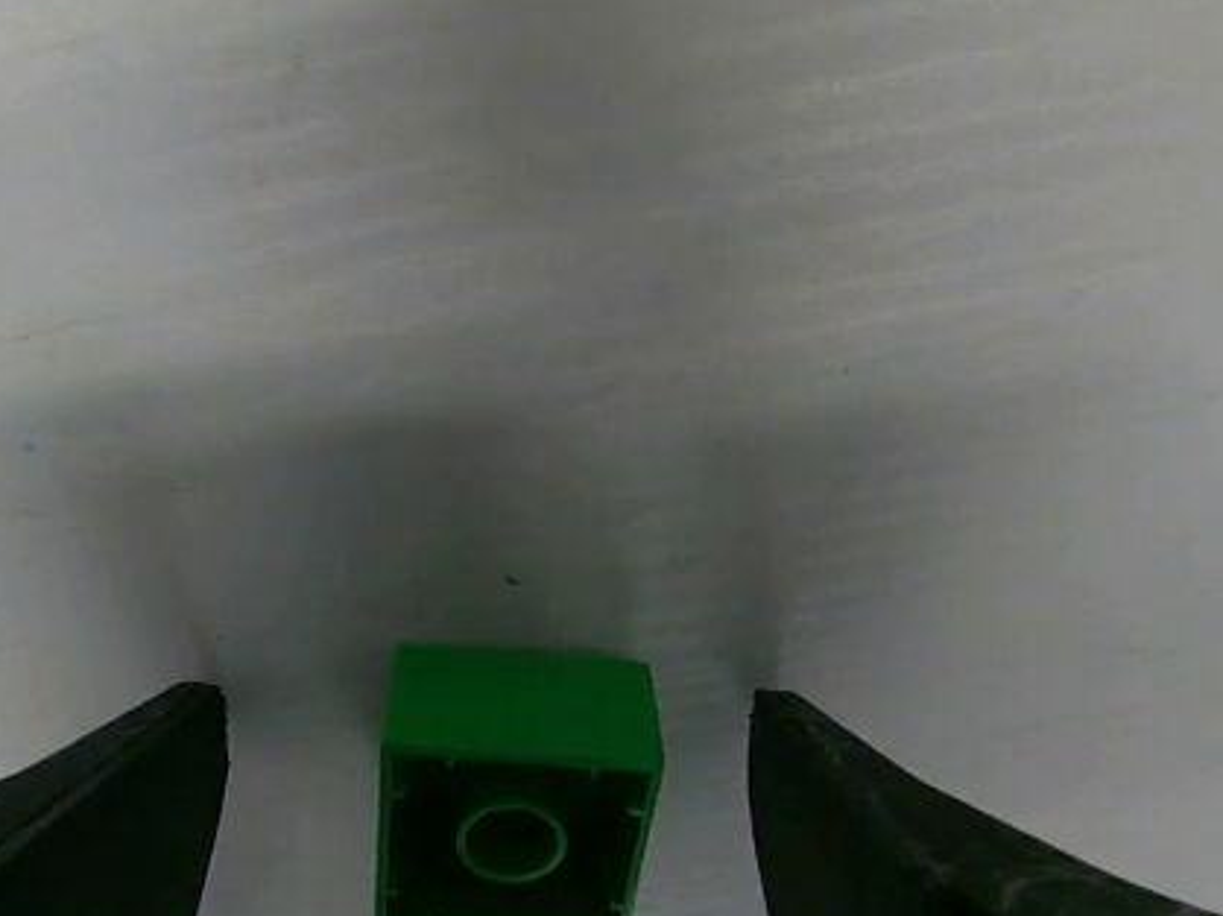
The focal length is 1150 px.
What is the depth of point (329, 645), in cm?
14.8
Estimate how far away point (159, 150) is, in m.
0.115
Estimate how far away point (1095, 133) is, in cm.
11.4
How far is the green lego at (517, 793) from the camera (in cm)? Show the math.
True size ≈ 3.1 cm
Endpoints: (382, 788), (654, 800)
Size in pixels = √((654 - 382)² + (800 - 788)²) = 272 px
Depth = focal length · true size / size in pixels = 1150 · 3.1 / 272 = 13.1 cm
